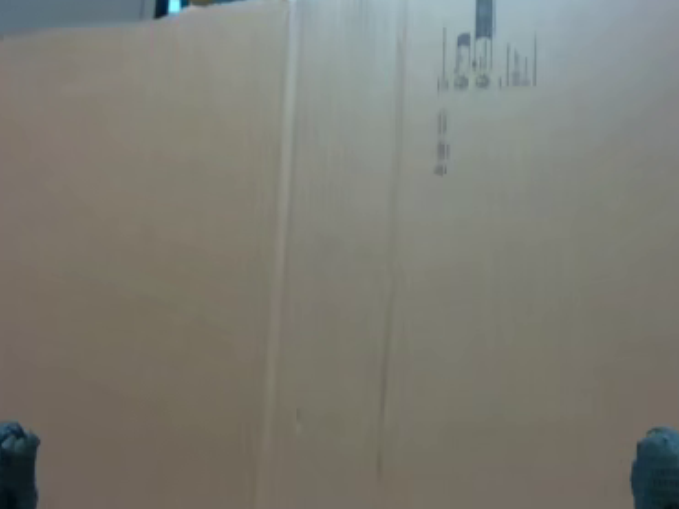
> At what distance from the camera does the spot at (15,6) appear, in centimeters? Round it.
295 centimeters.
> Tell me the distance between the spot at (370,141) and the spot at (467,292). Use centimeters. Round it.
21 centimeters.
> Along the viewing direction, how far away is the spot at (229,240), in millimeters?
749 millimeters.
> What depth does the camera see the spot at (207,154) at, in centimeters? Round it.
77 centimeters.
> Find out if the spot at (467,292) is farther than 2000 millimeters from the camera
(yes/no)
No.
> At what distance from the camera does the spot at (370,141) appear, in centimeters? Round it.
70 centimeters.
